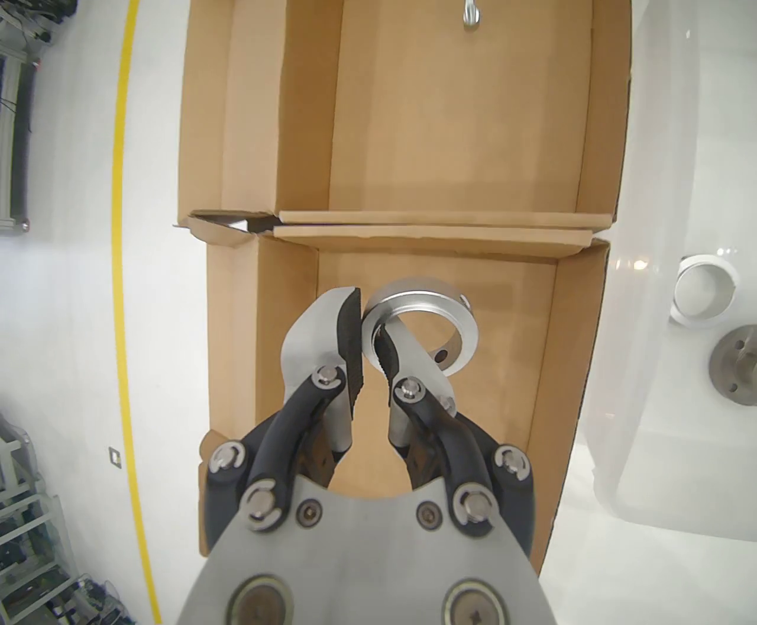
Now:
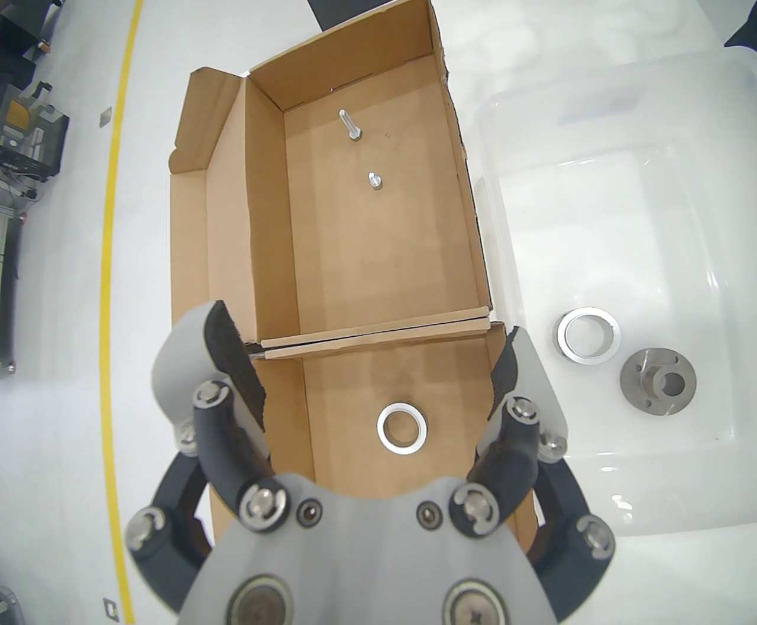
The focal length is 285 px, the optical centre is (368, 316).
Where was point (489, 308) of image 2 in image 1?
[613, 218]
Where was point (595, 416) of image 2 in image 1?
[668, 387]
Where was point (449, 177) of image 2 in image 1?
[580, 30]
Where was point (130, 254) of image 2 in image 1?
[146, 116]
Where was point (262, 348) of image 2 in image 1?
[280, 222]
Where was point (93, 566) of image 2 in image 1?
[101, 420]
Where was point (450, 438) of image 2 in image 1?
[485, 375]
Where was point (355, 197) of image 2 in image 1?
[435, 37]
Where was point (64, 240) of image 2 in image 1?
[77, 93]
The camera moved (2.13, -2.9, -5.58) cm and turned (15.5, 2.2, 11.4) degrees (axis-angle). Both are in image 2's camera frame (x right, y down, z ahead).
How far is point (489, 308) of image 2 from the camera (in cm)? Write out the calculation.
In image 1: (613, 218)
Lens distortion: too large to triangulate
Depth by eye ≈ 21.0 cm
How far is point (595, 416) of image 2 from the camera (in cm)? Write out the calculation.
In image 1: (668, 387)
Lens distortion: too large to triangulate
Depth by eye ≈ 23.7 cm
